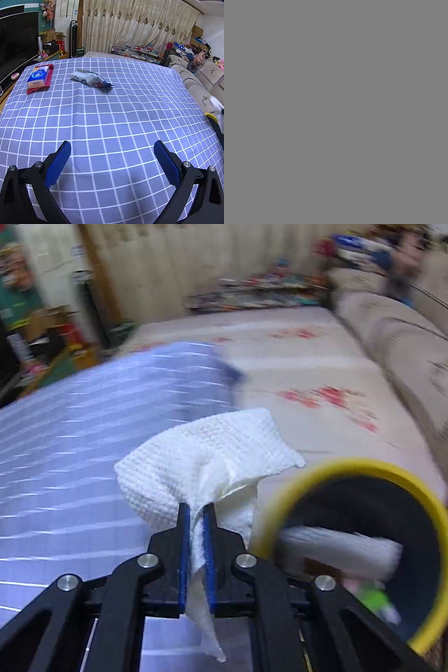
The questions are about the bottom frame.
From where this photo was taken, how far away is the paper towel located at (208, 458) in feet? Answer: 0.5 feet
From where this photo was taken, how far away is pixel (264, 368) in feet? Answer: 4.2 feet
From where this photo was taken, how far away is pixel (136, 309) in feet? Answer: 7.8 feet
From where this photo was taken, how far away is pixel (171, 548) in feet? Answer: 0.3 feet
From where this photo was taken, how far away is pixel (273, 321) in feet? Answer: 5.8 feet
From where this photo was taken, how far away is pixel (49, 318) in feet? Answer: 5.1 feet
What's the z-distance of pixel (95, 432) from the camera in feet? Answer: 0.9 feet
